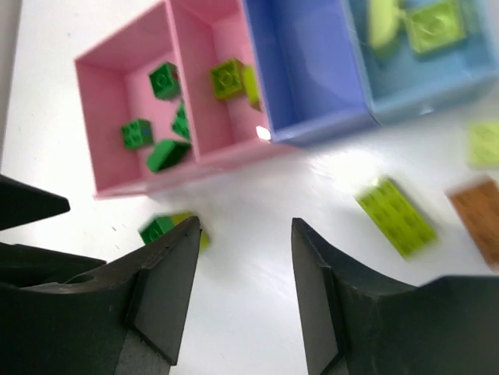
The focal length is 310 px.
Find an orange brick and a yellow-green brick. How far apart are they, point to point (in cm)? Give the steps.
Orange brick: at (477, 219), depth ≈ 22.8 cm
Yellow-green brick: at (396, 216), depth ≈ 24.7 cm
Difference in the image plane ≈ 5.3 cm
Depth difference = 24.7 - 22.8 = 1.9 cm
Total distance = √(difference in the image plane² + depth difference²) = √(5.3² + 1.9²) = 5.6 cm
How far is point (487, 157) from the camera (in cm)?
21.9
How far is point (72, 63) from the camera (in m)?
0.476
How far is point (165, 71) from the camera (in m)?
0.355
